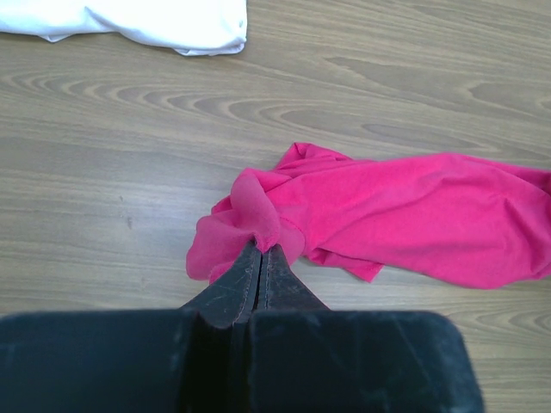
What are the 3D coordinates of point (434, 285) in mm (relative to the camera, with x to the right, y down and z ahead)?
(179, 84, 383)

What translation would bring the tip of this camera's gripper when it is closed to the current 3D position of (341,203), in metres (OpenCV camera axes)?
(0.067, -0.024, 0.175)

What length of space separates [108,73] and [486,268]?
0.459 m

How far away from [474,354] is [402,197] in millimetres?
210

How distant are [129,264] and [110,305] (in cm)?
4.2

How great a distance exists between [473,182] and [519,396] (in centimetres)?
25.6

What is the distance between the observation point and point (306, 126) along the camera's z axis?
0.370 m

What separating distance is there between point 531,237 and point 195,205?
379 millimetres

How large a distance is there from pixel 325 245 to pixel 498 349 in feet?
0.846

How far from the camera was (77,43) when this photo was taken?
1.093ft

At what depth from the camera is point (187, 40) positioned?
0.338 m

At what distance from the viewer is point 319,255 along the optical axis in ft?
1.119

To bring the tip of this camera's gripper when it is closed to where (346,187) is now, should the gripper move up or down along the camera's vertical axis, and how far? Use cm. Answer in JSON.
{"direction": "up", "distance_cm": 4.0}

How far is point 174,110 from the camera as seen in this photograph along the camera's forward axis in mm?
345

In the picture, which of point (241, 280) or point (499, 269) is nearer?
point (241, 280)

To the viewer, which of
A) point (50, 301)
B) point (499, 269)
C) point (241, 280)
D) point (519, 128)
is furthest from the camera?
point (519, 128)

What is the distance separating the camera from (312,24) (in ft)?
1.262

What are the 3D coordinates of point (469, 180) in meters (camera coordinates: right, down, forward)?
(0.215, -0.035, 0.375)

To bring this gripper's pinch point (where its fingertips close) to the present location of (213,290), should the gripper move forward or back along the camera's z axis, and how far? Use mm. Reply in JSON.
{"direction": "back", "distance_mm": 59}

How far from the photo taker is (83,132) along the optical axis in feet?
1.070

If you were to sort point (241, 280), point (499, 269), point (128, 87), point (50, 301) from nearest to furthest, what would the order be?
point (241, 280), point (50, 301), point (128, 87), point (499, 269)

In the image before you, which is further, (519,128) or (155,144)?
(519,128)

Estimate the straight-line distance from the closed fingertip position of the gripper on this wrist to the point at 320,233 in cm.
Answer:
17.0

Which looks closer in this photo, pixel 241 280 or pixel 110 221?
pixel 241 280

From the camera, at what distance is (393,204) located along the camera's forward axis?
0.338m

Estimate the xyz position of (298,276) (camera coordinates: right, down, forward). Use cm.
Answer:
(2.1, 6.8, 35.3)

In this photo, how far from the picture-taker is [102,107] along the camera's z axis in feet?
1.088
